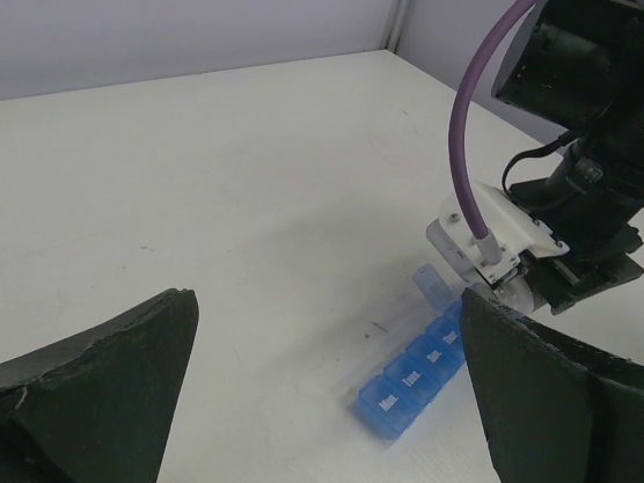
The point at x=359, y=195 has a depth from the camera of 0.51 m.
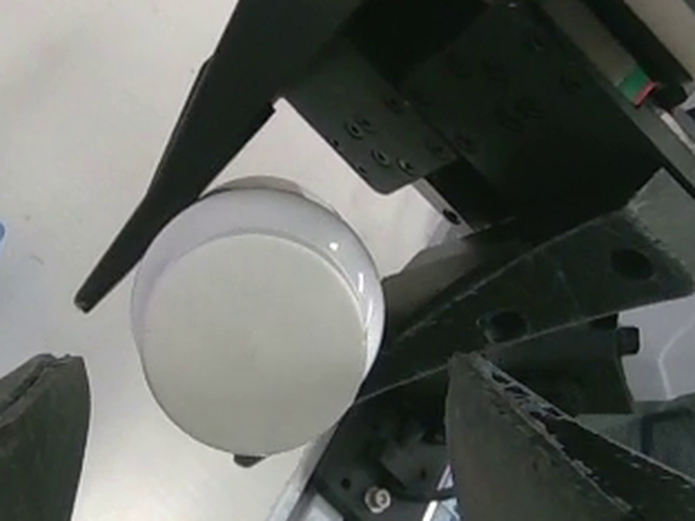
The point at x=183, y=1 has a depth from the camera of 0.50 m.
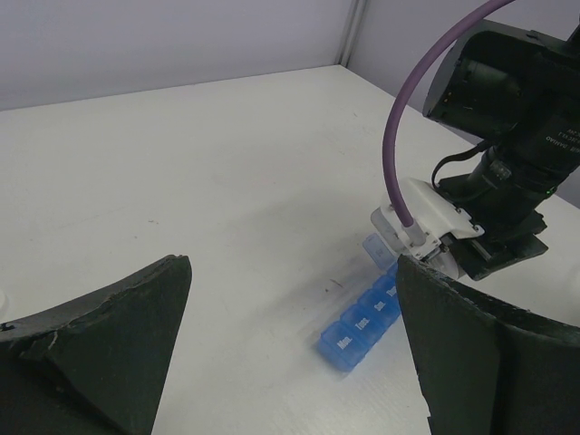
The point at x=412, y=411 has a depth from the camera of 0.30 m.
